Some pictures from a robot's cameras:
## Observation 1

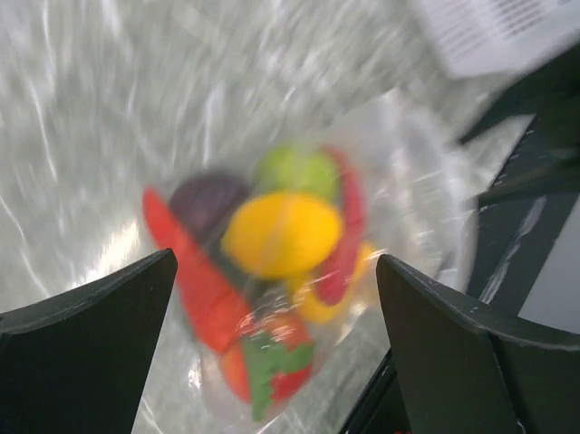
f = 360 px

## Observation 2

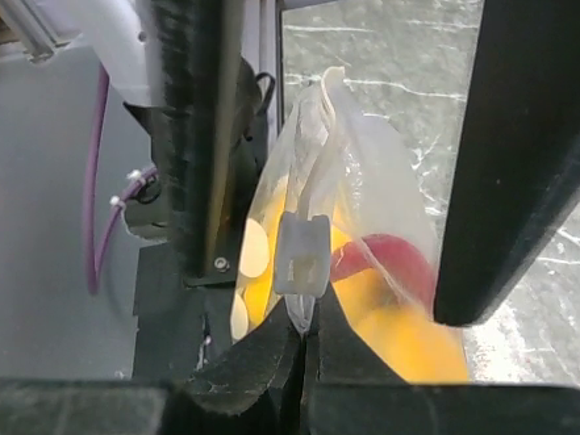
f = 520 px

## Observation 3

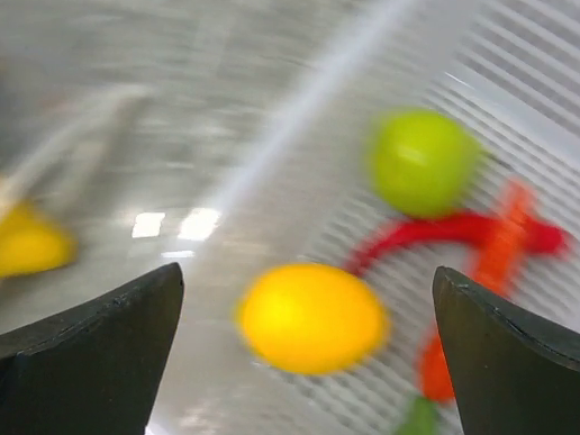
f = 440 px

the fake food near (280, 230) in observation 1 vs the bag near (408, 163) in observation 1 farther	the bag
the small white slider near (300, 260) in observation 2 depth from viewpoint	98 mm
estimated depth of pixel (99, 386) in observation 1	93 mm
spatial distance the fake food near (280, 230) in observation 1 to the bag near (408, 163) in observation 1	209 mm
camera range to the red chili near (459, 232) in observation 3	302 mm
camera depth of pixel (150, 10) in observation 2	60 mm
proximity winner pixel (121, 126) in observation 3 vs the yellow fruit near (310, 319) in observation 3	the yellow fruit near (310, 319) in observation 3
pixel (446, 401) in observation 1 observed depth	84 mm
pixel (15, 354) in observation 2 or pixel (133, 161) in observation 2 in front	pixel (15, 354) in observation 2
